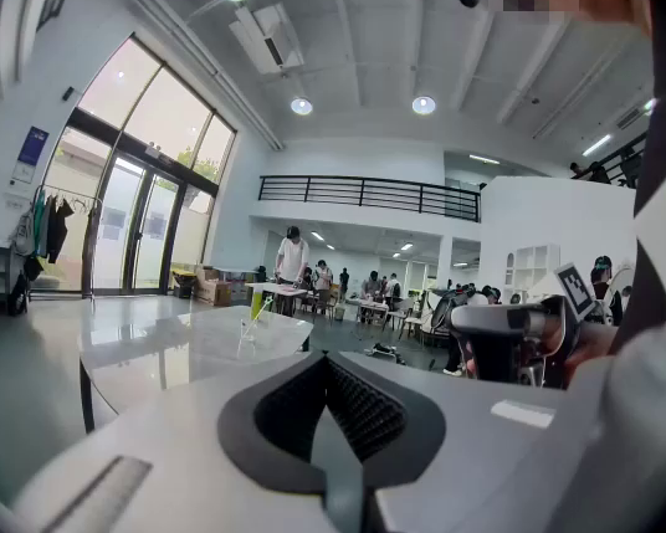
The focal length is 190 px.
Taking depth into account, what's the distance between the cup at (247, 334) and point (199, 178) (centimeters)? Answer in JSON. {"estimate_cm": 412.1}
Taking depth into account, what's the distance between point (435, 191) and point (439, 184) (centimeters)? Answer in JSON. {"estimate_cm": 25.4}
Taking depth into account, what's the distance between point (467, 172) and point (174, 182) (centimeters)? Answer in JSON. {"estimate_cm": 844.4}
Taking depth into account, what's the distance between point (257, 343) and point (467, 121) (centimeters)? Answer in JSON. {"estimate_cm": 647.7}
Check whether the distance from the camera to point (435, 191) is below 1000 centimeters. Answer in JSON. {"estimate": true}
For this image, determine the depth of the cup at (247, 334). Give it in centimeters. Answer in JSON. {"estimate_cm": 85.1}
